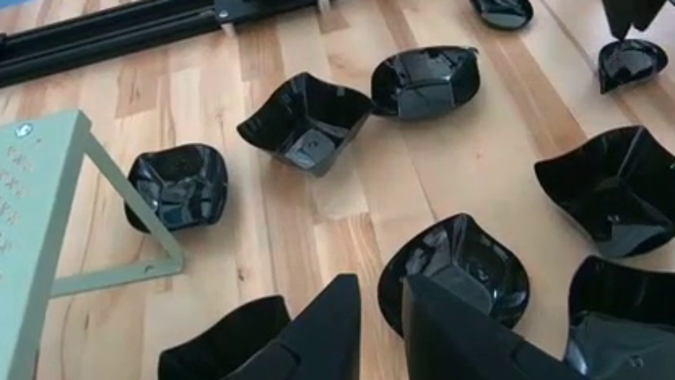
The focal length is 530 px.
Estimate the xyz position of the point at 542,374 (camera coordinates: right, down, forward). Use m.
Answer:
(0.025, 0.023, 0.064)

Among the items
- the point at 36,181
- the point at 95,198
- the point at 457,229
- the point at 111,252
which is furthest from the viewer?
the point at 95,198

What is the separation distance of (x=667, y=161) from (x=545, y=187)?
76 millimetres

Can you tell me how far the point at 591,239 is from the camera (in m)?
0.353

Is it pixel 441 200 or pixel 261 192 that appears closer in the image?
pixel 441 200

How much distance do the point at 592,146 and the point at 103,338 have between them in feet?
1.216

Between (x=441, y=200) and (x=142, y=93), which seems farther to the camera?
(x=142, y=93)

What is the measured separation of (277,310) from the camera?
1.057 ft

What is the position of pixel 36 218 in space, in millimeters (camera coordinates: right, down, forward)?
(-138, 13, 239)

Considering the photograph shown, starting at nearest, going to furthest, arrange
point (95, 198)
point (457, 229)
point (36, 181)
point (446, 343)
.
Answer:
point (446, 343), point (36, 181), point (457, 229), point (95, 198)

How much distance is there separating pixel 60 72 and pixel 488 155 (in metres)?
0.482

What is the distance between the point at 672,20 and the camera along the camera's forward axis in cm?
47.6

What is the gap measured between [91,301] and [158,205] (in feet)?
0.285

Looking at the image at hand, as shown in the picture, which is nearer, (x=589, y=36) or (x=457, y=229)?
(x=457, y=229)

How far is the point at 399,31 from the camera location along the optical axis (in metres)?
0.536

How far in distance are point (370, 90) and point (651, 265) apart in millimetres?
269

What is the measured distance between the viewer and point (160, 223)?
367 mm

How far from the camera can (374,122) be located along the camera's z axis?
0.460 metres

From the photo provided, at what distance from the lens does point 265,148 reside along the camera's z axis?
425mm

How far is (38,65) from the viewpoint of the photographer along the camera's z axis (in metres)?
0.593

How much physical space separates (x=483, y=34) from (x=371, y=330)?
317mm

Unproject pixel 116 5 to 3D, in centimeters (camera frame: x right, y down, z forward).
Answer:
(-26.3, -21.9, 63.0)

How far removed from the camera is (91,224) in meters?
0.441
